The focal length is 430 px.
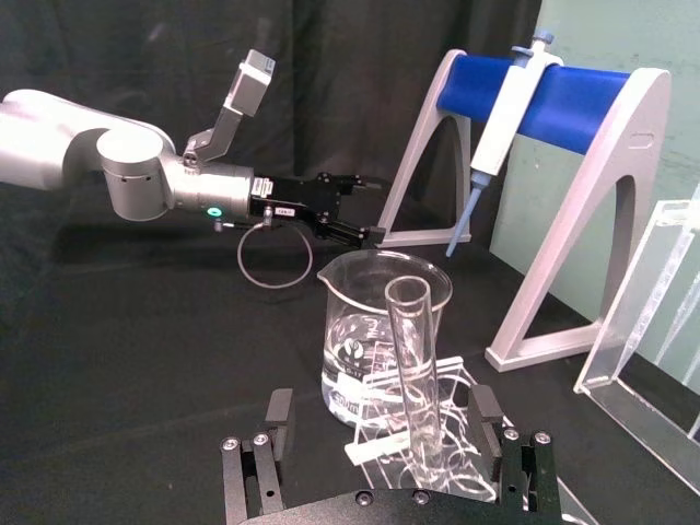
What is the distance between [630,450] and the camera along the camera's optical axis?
0.349 metres

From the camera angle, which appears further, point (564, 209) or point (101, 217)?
point (101, 217)

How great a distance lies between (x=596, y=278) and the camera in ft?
2.763

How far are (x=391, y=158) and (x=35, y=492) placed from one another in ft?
2.785

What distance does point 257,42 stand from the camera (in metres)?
0.760

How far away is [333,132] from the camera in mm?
904

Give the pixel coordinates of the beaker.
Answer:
(377, 329)

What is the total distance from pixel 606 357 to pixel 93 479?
0.422 m

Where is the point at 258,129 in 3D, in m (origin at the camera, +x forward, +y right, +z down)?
(0.839, -0.176, -0.261)

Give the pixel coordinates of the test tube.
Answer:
[416, 373]

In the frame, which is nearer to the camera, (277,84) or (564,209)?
(564,209)

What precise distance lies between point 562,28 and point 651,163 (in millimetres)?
599

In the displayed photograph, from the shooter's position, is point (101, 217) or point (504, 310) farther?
point (101, 217)

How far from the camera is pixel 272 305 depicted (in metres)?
0.480

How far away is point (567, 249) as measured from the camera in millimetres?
369

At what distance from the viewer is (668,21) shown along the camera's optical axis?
65.5 cm

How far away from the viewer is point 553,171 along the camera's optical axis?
2.884 ft

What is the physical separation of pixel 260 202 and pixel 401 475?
294 mm

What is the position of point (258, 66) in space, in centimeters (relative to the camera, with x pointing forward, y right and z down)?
(36.4, -7.7, -16.8)
